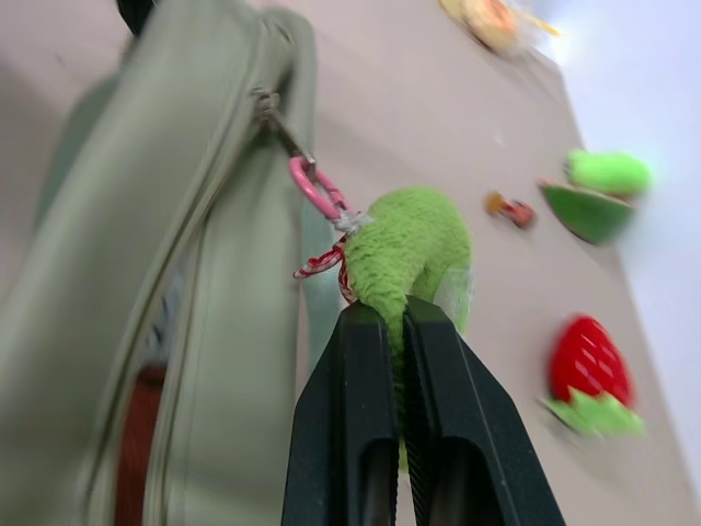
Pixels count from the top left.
Q1. What depth does the camera see the surface at x=375, y=292 at in metres?
A1. Somewhere near 0.086 m.

Q2. Say the depth of the surface at x=435, y=232. I need it in metres.
A2. About 0.104 m.

Q3. Which is nearer to the camera, would you say: the surface at x=395, y=277 or the surface at x=495, y=55?
A3. The surface at x=395, y=277 is in front.

Q4. What is the depth value of the green plush keychain located at x=413, y=254 in metres?
A4. Approximately 0.095 m.

Q5. Measure the straight-line distance from the surface at x=395, y=277 to the green plush keychain located at x=413, y=254. I need it in metres.
A5. 0.010 m or so.

Q6. Which has the lower depth value, the surface at x=560, y=66 or the surface at x=394, y=297?
A6. The nearer one is the surface at x=394, y=297.

